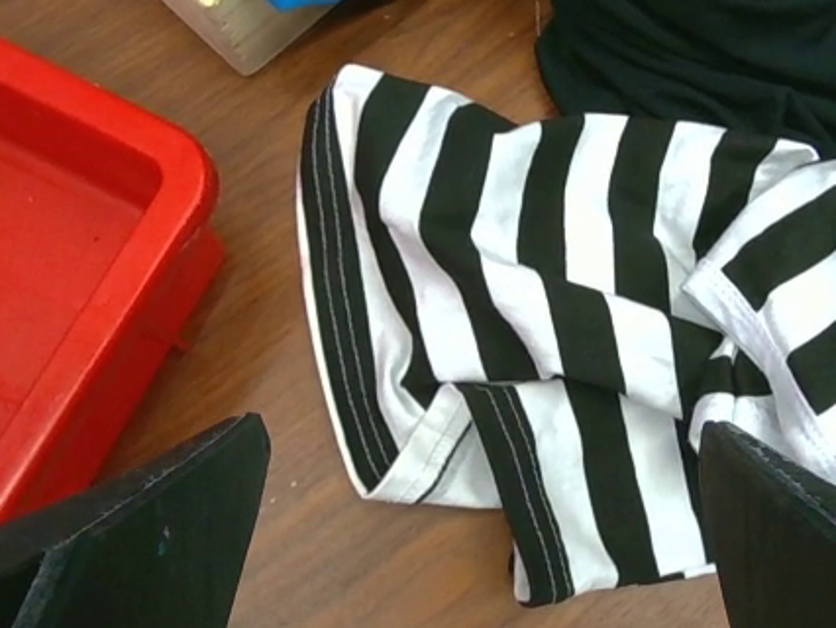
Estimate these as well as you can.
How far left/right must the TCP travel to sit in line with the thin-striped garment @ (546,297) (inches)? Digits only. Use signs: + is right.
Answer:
0.7
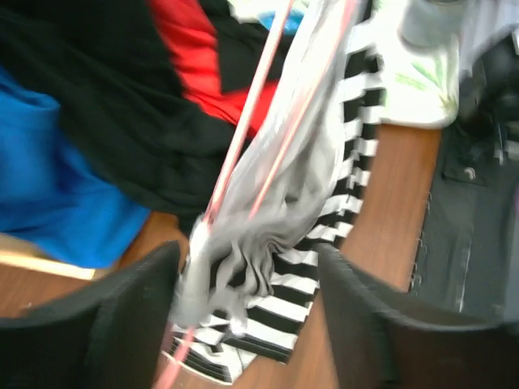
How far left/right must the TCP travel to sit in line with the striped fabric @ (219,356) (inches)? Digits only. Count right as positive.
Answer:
-1.9
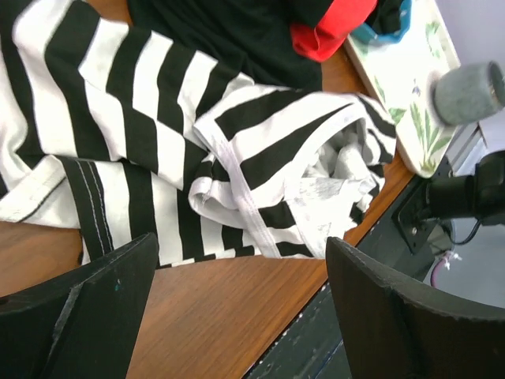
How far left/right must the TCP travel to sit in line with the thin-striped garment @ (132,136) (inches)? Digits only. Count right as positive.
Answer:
-2.8
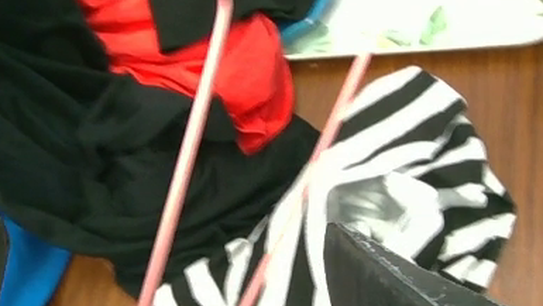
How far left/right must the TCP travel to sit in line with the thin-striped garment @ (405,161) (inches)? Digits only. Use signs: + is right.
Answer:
6.3
